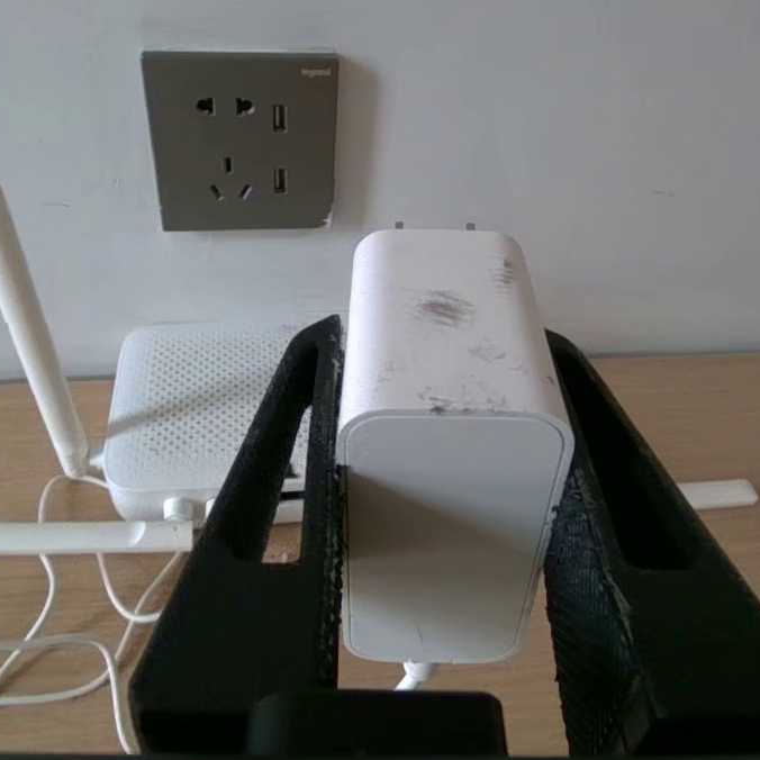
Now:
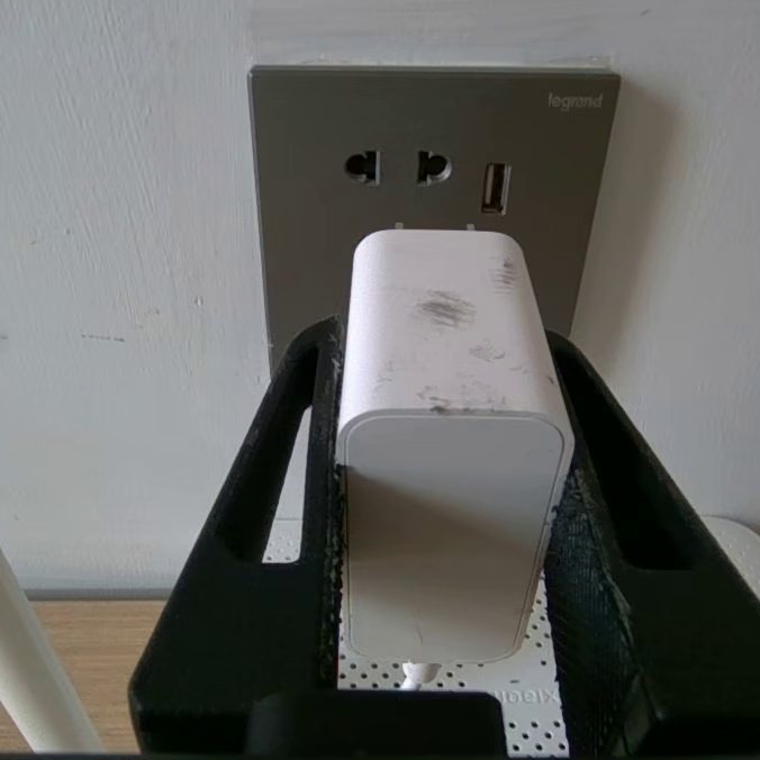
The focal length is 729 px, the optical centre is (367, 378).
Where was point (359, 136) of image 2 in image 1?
[202, 90]
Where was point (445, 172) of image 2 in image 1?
[252, 109]
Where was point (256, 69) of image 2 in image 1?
[145, 53]
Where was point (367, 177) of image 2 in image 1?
[208, 111]
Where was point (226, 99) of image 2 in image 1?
[128, 68]
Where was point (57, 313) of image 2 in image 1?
[30, 190]
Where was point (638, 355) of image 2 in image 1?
[377, 214]
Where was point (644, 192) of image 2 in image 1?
[365, 120]
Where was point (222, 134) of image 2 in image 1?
[126, 86]
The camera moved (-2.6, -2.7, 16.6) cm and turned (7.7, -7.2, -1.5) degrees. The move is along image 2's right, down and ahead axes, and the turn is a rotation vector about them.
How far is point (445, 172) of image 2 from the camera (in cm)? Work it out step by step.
In image 1: (252, 109)
Lens distortion: small
Corrected for the turn = (252, 109) rotated by (-7.7, 7.2, 1.5) degrees = (353, 216)
Disparity in x = 353 - 445 = -92 px
Pixels from centre = 353 - 367 = -14 px
Depth = (focal length * move right - pixels from centre * move ahead) / disparity = (729 * (-2.6) - (-14) * 16.6) / (-92) = (-1895.4 - (-232.4)) / (-92) = -1663 / (-92) = 18.1 cm
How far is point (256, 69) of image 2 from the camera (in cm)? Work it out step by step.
In image 1: (145, 53)
Lens distortion: small
Corrected for the turn = (145, 53) rotated by (-7.7, 7.2, 1.5) degrees = (257, 168)
Disparity in y = 168 - 69 = 99 px
Pixels from centre = 168 - 378 = -210 px
Depth = (focal length * move down - pixels from centre * move ahead) / disparity = (729 * (-2.7) - (-210) * 16.6) / 99 = (-1968.3 - (-3486)) / 99 = 1517.7 / 99 = 15.3 cm
